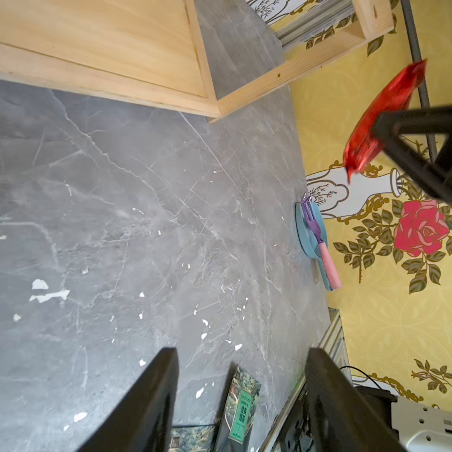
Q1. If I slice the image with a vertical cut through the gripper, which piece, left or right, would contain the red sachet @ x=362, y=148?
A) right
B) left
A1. A)

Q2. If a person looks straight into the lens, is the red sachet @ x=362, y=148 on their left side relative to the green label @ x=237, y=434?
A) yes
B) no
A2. A)

